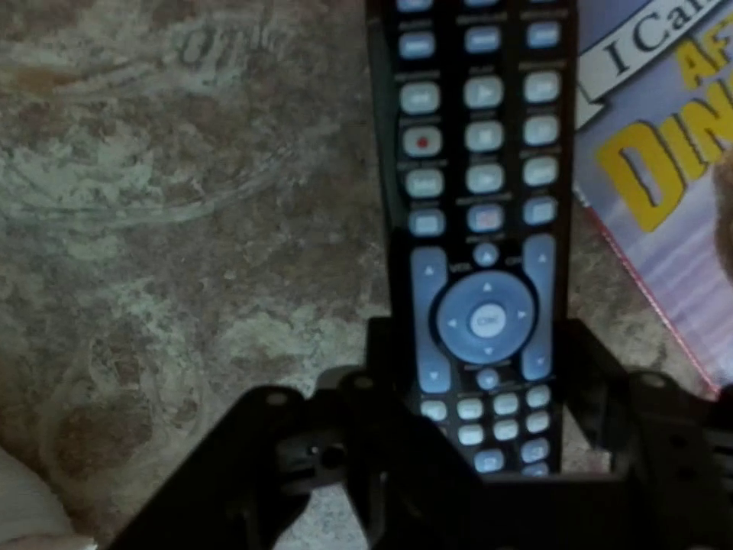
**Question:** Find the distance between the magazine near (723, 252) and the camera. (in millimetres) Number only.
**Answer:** 179

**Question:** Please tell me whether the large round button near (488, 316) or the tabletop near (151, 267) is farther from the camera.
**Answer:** tabletop

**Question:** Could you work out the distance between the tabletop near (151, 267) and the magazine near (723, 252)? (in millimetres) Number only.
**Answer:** 186

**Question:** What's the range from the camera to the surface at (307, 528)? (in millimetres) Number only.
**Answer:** 212

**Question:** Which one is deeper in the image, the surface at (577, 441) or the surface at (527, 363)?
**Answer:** surface at (577, 441)

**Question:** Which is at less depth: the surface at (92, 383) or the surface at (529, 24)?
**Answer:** surface at (529, 24)

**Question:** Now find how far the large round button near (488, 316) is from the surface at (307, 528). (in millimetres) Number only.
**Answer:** 124

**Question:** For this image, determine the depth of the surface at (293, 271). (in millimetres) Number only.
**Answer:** 185

